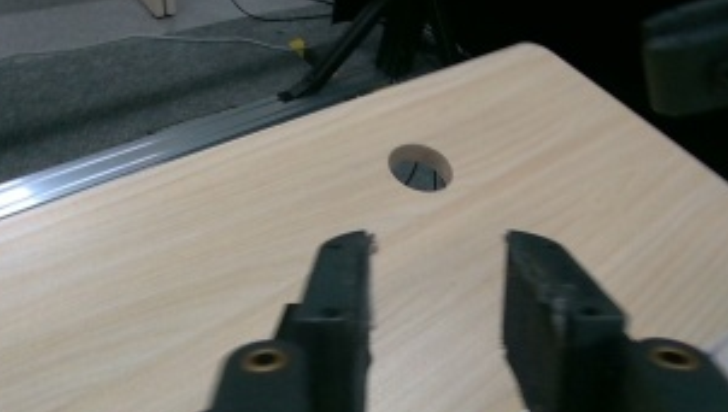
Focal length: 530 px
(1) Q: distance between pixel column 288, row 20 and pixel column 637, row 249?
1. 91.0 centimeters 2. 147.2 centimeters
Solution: 2
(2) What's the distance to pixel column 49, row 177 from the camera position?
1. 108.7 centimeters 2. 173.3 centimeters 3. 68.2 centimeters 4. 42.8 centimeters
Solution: 1
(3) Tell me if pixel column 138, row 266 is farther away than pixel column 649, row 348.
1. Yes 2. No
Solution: 1
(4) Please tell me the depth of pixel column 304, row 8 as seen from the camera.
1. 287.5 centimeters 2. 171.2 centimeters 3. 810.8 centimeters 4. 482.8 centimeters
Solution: 2
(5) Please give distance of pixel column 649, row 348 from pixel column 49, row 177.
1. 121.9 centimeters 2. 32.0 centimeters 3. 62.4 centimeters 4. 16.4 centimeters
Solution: 1
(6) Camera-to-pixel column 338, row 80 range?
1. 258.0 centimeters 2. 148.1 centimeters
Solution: 2
